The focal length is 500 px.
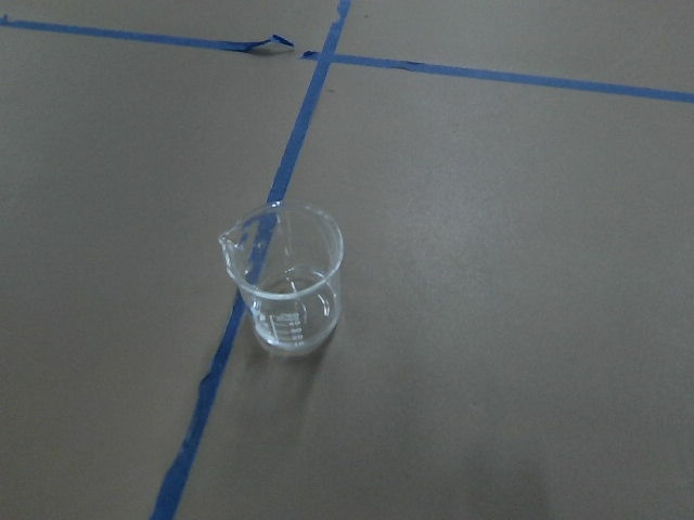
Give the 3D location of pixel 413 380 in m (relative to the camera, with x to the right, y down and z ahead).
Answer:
(0.031, 0.059, 0.240)

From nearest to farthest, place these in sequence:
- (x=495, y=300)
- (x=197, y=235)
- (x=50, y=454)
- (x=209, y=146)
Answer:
(x=50, y=454), (x=495, y=300), (x=197, y=235), (x=209, y=146)

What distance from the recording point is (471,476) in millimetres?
217

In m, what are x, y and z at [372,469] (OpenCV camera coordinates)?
(0.011, 0.092, 0.218)

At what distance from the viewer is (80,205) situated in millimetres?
298

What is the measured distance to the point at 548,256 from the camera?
0.912ft

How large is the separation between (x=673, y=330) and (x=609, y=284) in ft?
0.121

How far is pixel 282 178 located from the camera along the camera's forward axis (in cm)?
31.0

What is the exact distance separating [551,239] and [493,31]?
198 millimetres

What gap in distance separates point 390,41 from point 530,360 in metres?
0.264

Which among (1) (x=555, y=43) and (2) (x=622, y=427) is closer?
(2) (x=622, y=427)

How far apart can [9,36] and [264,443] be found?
383 mm

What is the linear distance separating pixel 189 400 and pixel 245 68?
0.245 meters

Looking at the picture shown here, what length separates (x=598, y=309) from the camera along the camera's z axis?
0.260 metres

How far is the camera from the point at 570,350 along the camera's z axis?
0.248 meters

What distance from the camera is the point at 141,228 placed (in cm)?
28.9

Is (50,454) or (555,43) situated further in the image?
(555,43)

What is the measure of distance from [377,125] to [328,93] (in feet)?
0.154

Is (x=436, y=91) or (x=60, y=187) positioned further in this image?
(x=436, y=91)

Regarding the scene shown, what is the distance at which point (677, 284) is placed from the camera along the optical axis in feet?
0.879

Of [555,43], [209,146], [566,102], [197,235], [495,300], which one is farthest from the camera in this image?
[555,43]

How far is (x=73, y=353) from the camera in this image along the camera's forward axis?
24.7 cm

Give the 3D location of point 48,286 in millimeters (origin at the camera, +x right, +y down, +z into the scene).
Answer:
(-161, 15, 268)
